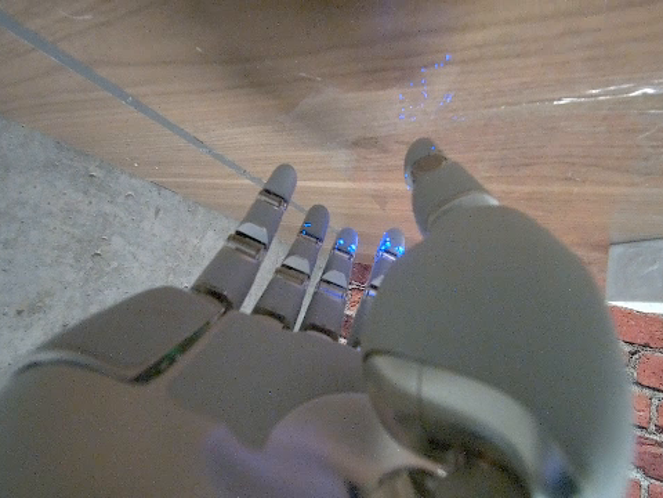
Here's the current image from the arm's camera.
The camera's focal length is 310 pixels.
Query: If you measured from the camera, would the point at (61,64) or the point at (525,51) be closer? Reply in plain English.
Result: The point at (525,51) is the nearer one.
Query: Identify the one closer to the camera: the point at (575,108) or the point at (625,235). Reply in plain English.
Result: The point at (575,108) is nearer.
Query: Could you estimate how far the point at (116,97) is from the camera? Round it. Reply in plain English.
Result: About 24 cm from the camera.
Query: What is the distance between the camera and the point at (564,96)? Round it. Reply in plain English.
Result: Approximately 14 cm.
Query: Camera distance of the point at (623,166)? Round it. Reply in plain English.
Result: Around 18 cm.
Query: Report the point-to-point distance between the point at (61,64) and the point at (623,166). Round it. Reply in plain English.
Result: I get 35 cm.
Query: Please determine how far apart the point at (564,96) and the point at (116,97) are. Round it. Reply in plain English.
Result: Roughly 28 cm in a straight line.
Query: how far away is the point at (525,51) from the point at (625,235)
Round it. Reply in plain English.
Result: Around 25 cm.
